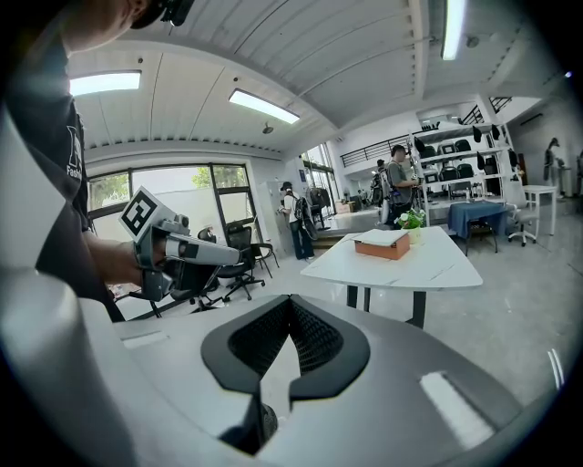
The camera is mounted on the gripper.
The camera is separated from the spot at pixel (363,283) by 44 centimeters.
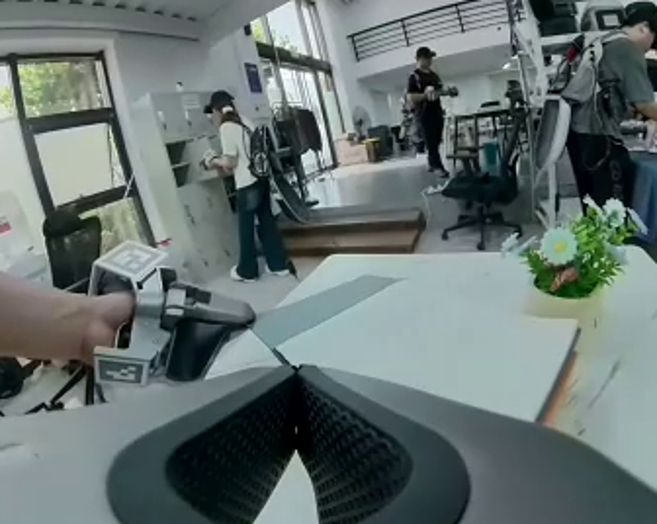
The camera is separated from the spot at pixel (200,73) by 294 centimeters.
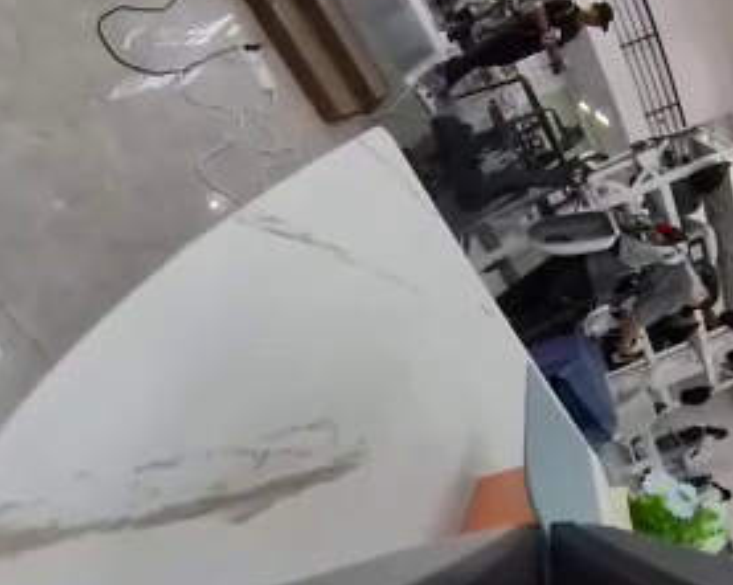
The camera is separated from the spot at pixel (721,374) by 233 centimeters.
